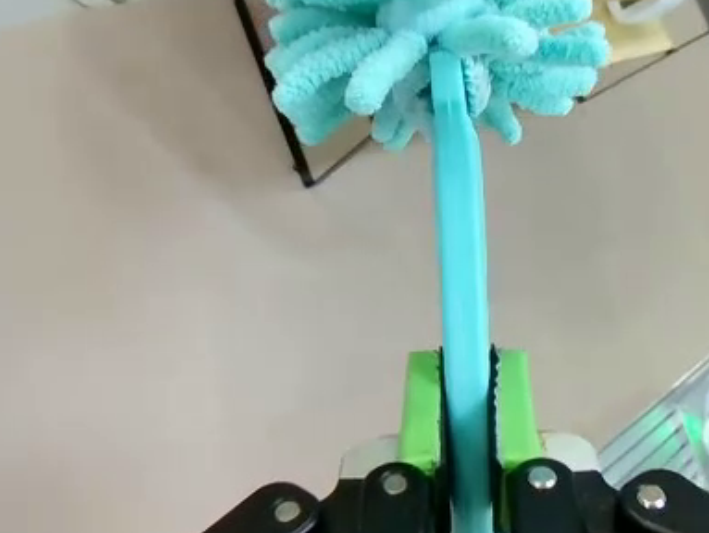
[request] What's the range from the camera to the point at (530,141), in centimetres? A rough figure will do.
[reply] about 76 centimetres
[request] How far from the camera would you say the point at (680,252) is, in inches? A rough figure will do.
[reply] about 33 inches
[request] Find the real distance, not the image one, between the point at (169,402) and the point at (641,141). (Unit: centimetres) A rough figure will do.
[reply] about 68 centimetres
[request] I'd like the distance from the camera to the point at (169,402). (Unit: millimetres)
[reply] about 537 millimetres
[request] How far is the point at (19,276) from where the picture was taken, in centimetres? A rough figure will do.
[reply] about 50 centimetres
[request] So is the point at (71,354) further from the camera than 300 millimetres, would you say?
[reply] yes
